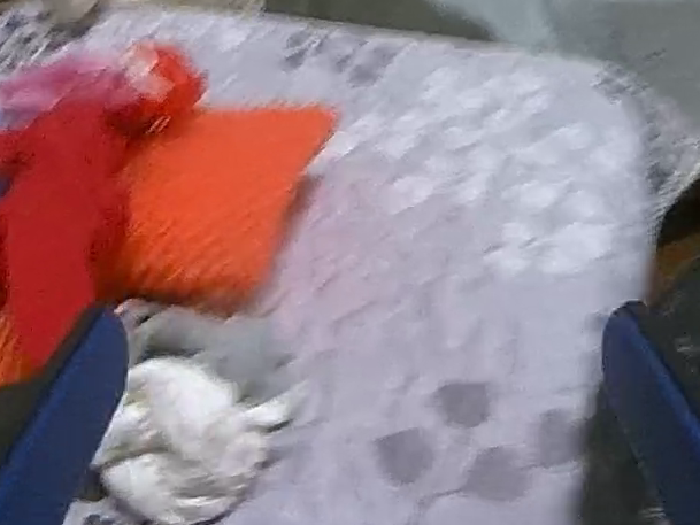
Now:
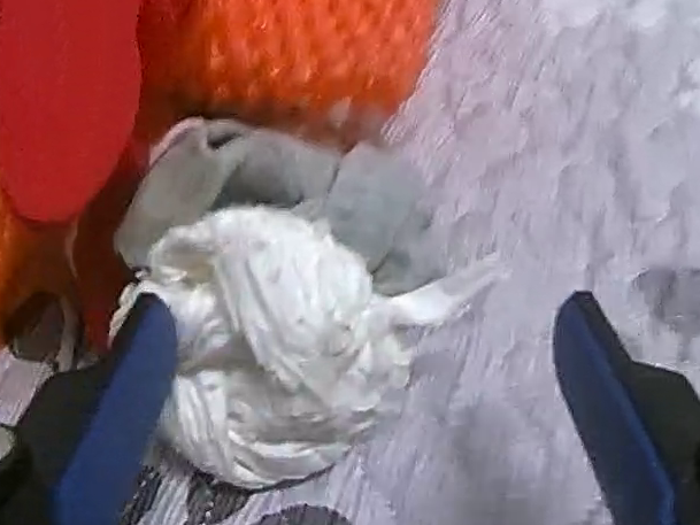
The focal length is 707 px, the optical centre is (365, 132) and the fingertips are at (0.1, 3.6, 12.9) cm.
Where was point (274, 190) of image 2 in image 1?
[179, 346]
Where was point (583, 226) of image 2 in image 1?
[399, 357]
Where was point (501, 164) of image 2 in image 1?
[346, 316]
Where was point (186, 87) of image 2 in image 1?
[121, 284]
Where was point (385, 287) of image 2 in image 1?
[248, 402]
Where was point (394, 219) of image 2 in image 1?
[254, 362]
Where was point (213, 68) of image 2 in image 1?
[137, 271]
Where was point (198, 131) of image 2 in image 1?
[130, 313]
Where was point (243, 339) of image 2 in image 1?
[163, 433]
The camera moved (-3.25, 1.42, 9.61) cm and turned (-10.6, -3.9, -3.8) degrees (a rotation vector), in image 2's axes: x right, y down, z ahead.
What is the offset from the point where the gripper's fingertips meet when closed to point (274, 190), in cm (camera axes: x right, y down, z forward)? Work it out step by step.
Same point in image 1: (179, 346)
Lens distortion: too large to triangulate
Estimated depth: about 15.4 cm
Right of the camera = (x - centre x) * depth / focal length = (274 - 365) * 15.4 / 707 = -2.0 cm
Down from the camera = (y - centre y) * depth / focal length = (190 - 132) * 15.4 / 707 = 1.3 cm
Offset = (right, down, depth) - fingertips = (-2.0, 1.3, 15.4) - (0.1, 3.6, 12.9) = (-2.1, -2.3, 2.5) cm
Would closing now pinch that exact spot? no
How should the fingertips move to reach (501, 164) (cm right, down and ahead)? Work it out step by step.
Same point in image 1: (346, 316)
Lens distortion: small
Without the rotation = (346, 316) rotated by (10.6, 3.9, 3.8) degrees = (387, 181)
Parallax in x = 387 - 501 = -114 px
Pixels from centre = 387 - 365 = 22 px
Depth = (focal length * move right - pixels from centre * move ahead) / parallax = (707 * (-3.25) - 22 * 9.61) / (-114) = (-2297.75 - 211.42) / (-114) = -2509.17 / (-114) = 22.0 cm
Right of the camera = (x - centre x) * depth / focal length = (501 - 365) * 22.0 / 707 = 4.2 cm
Down from the camera = (y - centre y) * depth / focal length = (164 - 132) * 22.0 / 707 = 1.0 cm
Offset = (right, down, depth) - fingertips = (4.2, 1.0, 22.0) - (0.1, 3.6, 12.9) = (4.1, -2.6, 9.1) cm
Would closing now pinch that exact spot? no
